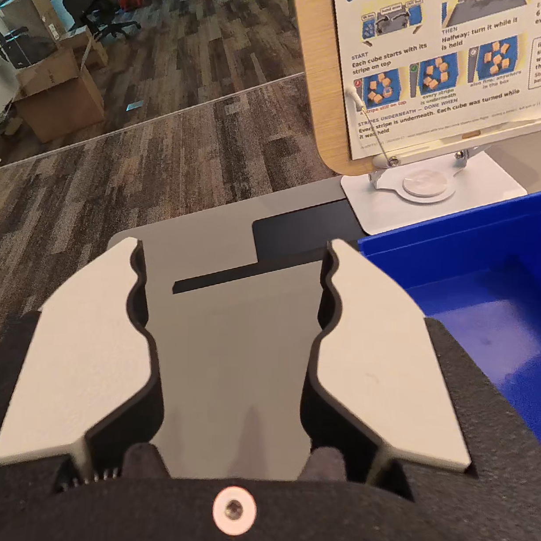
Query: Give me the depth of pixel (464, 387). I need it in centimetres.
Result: About 7.7 cm.
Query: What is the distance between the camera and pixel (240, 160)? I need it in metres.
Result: About 2.061 m.
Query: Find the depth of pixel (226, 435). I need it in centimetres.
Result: About 38.8 cm.
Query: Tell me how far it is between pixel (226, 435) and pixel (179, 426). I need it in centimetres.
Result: About 5.7 cm.
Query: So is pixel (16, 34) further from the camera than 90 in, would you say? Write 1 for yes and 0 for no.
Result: 1
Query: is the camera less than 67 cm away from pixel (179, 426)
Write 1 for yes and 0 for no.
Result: 1
